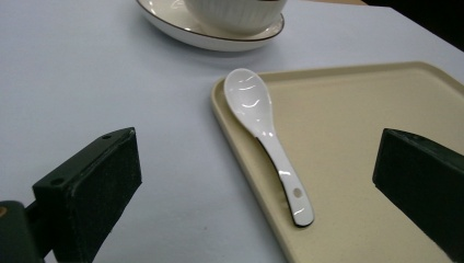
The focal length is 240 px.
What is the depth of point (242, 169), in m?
0.17
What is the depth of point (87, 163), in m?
0.06
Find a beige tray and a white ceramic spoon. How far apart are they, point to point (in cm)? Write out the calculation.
Beige tray: at (355, 119), depth ≈ 24.4 cm
White ceramic spoon: at (268, 132), depth ≈ 18.9 cm
Gap across the image ≈ 9.9 cm
Depth gap = 24.4 - 18.9 = 5.5 cm
Distance = sqrt(gap across the image^2 + depth gap^2) = sqrt(9.9^2 + 5.5^2) = 11.3 cm
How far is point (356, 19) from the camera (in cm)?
46.1
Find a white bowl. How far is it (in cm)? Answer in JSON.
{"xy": [235, 11], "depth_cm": 21.7}
